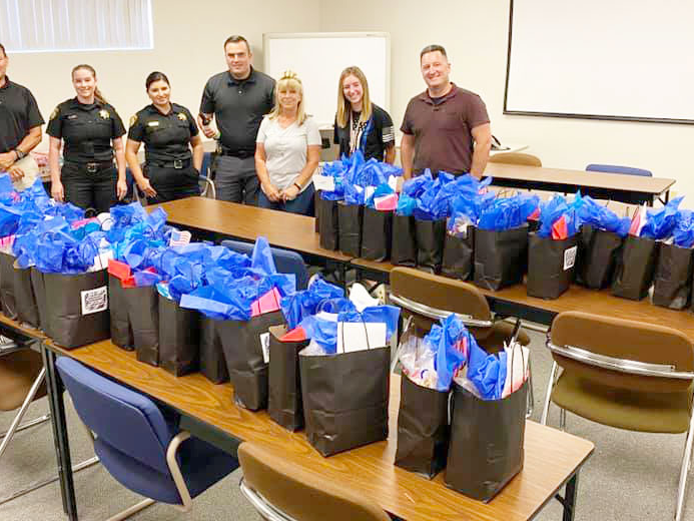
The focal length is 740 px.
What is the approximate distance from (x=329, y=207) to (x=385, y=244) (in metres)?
0.32

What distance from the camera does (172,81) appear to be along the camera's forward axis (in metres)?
6.51

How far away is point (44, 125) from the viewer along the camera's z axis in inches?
207

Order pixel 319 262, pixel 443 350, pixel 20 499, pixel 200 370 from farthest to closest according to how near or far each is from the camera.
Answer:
pixel 319 262, pixel 20 499, pixel 200 370, pixel 443 350

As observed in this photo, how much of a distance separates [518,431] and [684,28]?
5.23 meters

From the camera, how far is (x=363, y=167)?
3.19 metres

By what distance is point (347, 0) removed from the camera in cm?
765

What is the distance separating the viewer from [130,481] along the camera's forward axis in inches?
79.3

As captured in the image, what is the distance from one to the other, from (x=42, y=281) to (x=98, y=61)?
4125 millimetres

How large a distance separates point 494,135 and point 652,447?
169 inches

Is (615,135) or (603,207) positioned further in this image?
(615,135)

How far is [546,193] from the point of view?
442 centimetres

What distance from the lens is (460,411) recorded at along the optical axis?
4.90 ft

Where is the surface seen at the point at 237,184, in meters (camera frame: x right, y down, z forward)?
(-0.73, -0.50, 4.89)

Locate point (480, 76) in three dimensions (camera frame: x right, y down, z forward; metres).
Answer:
(1.23, -1.71, 6.93)

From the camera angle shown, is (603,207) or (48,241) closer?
(48,241)

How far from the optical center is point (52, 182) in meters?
4.80

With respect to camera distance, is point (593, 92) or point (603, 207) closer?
point (603, 207)

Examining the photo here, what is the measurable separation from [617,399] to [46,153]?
4502 millimetres

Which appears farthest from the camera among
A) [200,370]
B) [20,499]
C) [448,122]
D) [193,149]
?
[193,149]

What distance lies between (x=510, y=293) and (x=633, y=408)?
1.92ft

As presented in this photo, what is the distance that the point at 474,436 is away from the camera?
1.49 meters

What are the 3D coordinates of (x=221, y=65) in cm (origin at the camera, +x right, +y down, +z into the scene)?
(-117, -182, 687)
